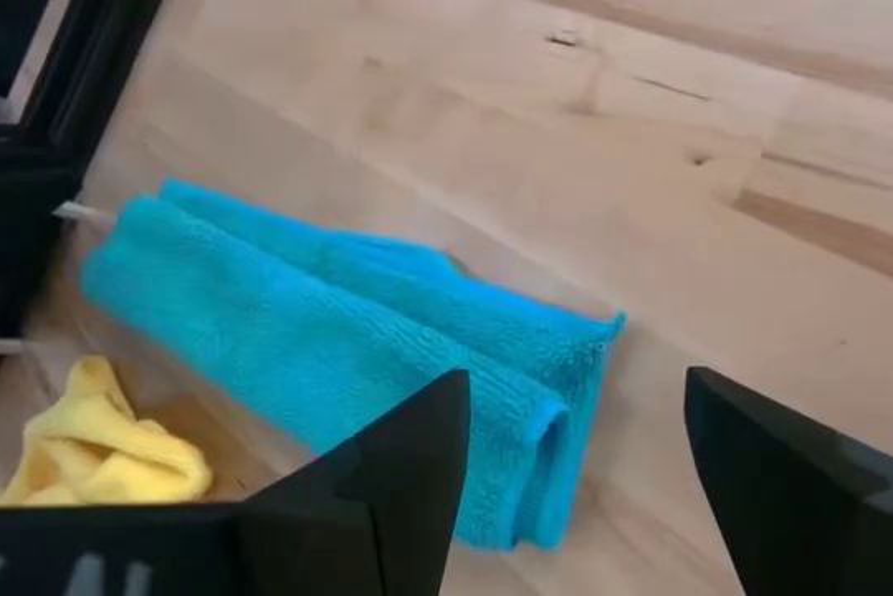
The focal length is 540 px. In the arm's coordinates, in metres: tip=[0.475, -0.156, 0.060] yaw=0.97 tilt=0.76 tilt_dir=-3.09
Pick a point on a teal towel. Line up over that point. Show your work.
Teal towel: at (318, 317)
Going straight down, the gripper lands at: (667, 401)
Error right in the picture ≈ -0.124 m
Error up in the picture ≈ 0.033 m
Picture right, in the arm's axes = (cos(yaw), sin(yaw)) = (cos(0.97), sin(0.97)) = (0.565, 0.825)
Picture up, in the arm's axes = (-sin(yaw), cos(yaw)) = (-0.825, 0.565)
Move = error right × picture right + error up × picture up = -0.124 × (0.565, 0.825) + 0.033 × (-0.825, 0.565) = (-0.097, -0.084) m
New position = tip + move = (0.475, -0.156) + (-0.097, -0.084) = (0.378, -0.240) m
Distance to move = √((-0.097)² + (-0.084)²) = 0.128 m
Lined up to begin with (within 0.02 m)? 0.128 ≥ 0.02, so no
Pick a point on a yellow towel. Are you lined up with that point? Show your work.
Yellow towel: at (105, 457)
Going straight down, the gripper lands at: (667, 401)
Error right in the picture ≈ -0.255 m
Error up in the picture ≈ -0.024 m
Picture right, in the arm's axes = (cos(yaw), sin(yaw)) = (cos(0.97), sin(0.97)) = (0.565, 0.825)
Picture up, in the arm's axes = (-sin(yaw), cos(yaw)) = (-0.825, 0.565)
Move = error right × picture right + error up × picture up = -0.255 × (0.565, 0.825) + (-0.024) × (-0.825, 0.565) = (-0.124, -0.224) m
New position = tip + move = (0.475, -0.156) + (-0.124, -0.224) = (0.351, -0.380) m
Distance to move = √((-0.124)² + (-0.224)²) = 0.256 m
Lined up (within 0.02 m)? 0.256 ≥ 0.02, so no
